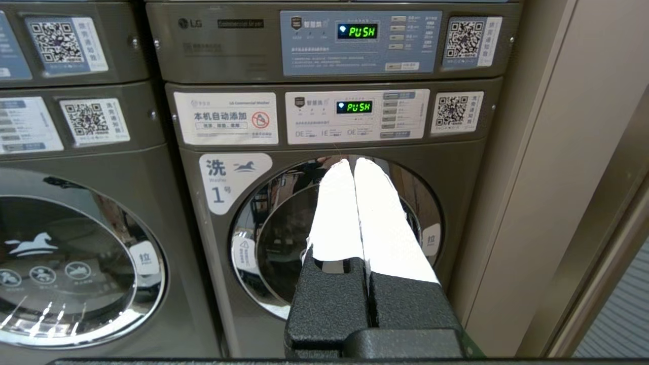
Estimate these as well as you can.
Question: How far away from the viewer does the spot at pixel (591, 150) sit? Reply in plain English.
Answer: Its depth is about 0.732 m.

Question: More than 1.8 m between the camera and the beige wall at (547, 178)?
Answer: No.

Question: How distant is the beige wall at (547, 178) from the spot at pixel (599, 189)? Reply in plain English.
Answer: About 0.136 m.

